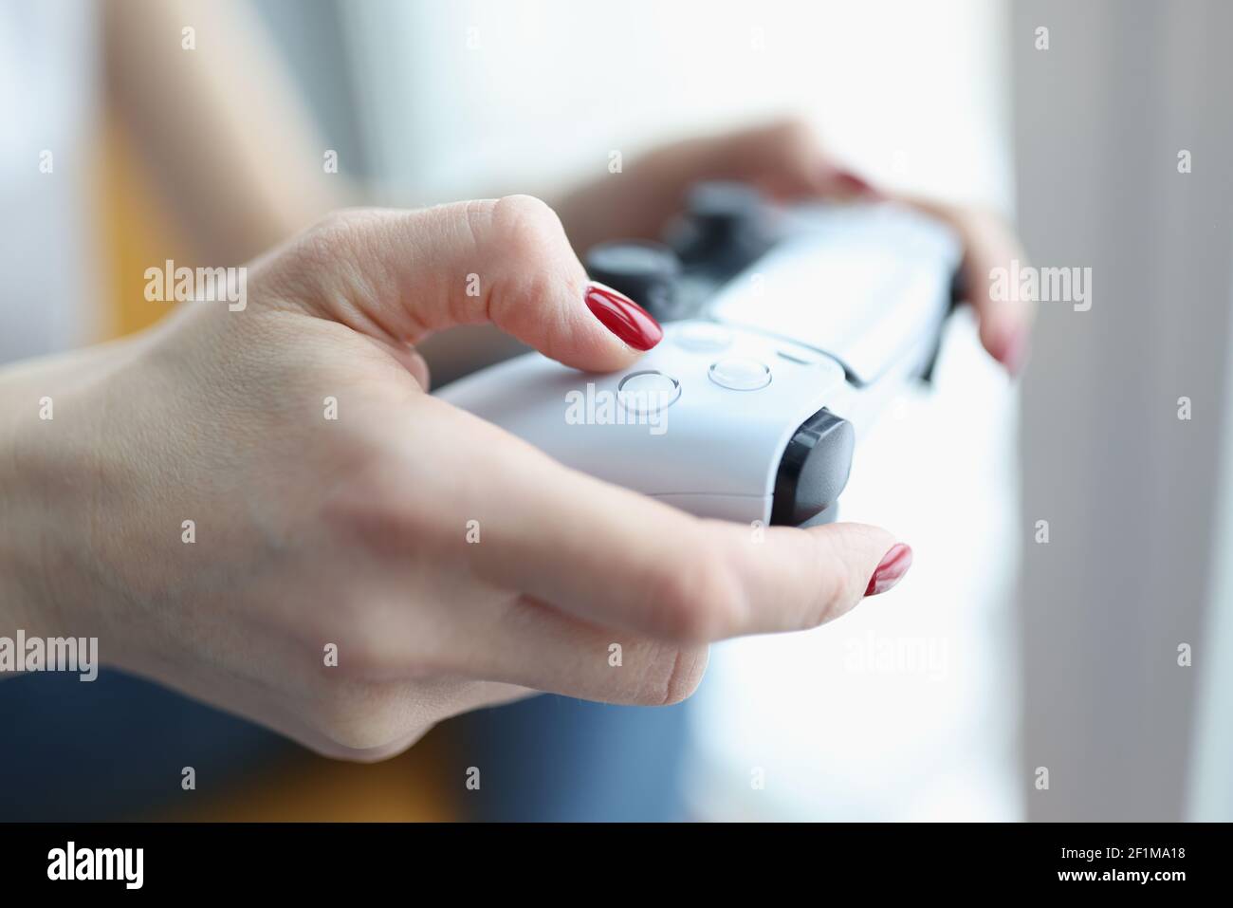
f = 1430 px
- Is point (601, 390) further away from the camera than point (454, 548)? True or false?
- true
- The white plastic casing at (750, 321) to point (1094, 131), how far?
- Roughly 15.1 cm.
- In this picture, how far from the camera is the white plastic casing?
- 29.8 cm, roughly.
